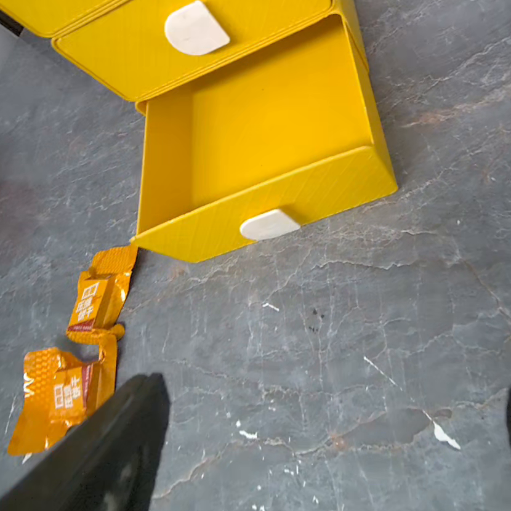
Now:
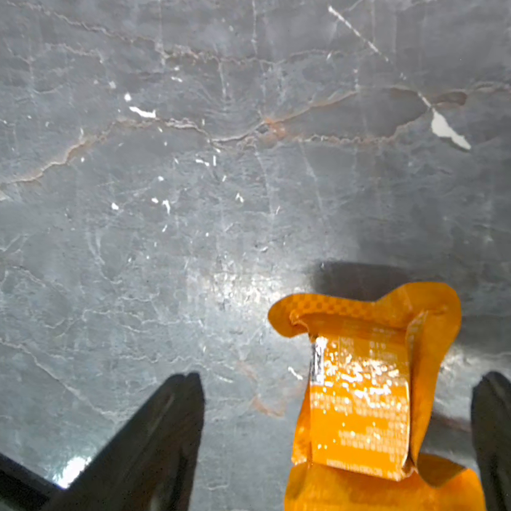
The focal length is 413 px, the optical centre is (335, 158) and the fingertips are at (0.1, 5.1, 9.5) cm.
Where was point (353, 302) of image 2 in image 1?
out of view
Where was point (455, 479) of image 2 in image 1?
out of view
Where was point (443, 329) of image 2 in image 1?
out of view
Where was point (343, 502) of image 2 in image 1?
out of view
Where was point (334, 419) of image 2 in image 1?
out of view
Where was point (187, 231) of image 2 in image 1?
out of view
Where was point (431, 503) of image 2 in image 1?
out of view
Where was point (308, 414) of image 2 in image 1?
out of view
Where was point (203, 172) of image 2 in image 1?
[289, 480]
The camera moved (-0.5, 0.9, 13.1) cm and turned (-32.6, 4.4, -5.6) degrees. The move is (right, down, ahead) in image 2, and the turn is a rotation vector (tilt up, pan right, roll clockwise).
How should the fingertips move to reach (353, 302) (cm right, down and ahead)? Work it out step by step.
Match in image 1: out of view, so can't triangulate
Estimated depth ~ 13.6 cm
Right of the camera ~ 0.6 cm
Down from the camera ~ 4.4 cm
From the fingertips = (right, down, depth) - fingertips = (0.6, 4.4, 13.6) - (0.1, 5.1, 9.5) = (0.5, -0.7, 4.1) cm
If I closed now, would that point be between the fingertips? no
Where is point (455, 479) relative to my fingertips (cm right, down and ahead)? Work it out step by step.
Match in image 1: out of view, so can't triangulate
Estimated depth ~ 12.8 cm
Right of the camera ~ 3.7 cm
Down from the camera ~ 9.3 cm
From the fingertips = (right, down, depth) - fingertips = (3.7, 9.3, 12.8) - (0.1, 5.1, 9.5) = (3.6, 4.2, 3.3) cm
If I closed now, would that point be between the fingertips? no
